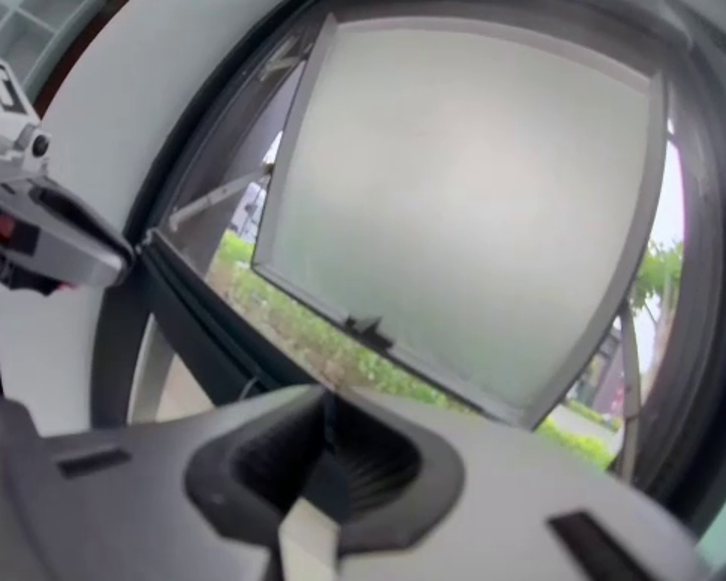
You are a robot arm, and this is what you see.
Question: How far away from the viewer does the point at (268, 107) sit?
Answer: 43.6 centimeters.

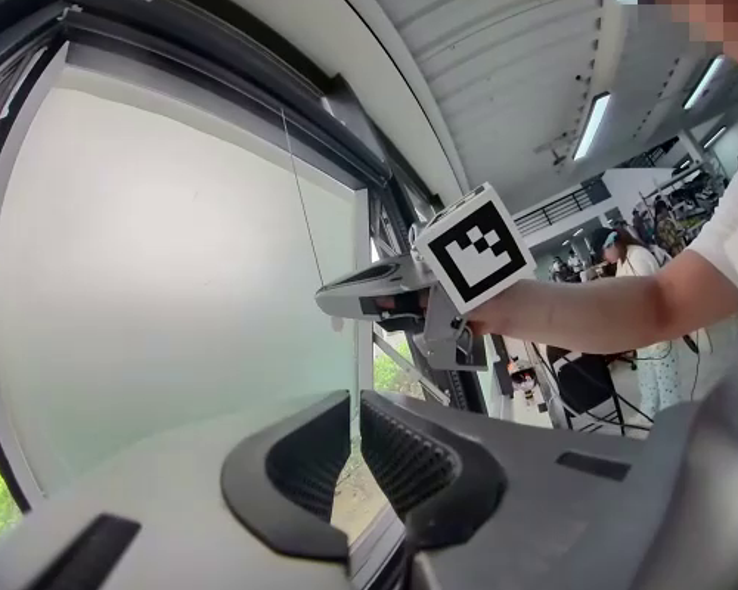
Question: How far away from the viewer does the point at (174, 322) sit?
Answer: 27.0 centimeters.

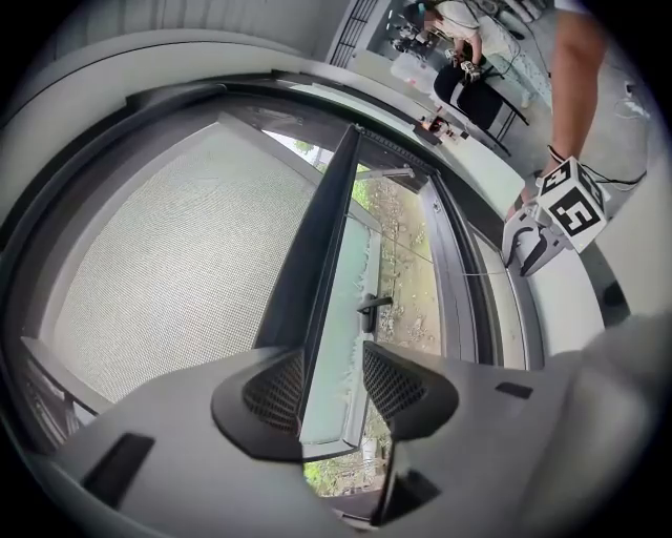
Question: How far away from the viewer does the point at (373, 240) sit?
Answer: 63.3 centimeters.

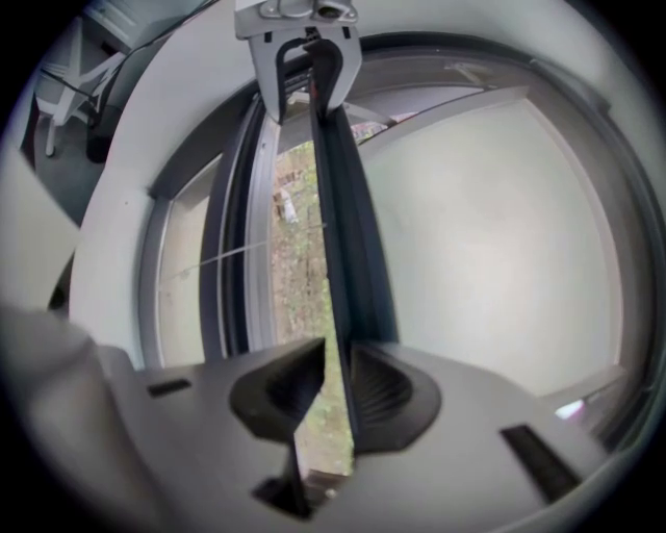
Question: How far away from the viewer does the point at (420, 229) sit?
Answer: 34.4 centimeters.

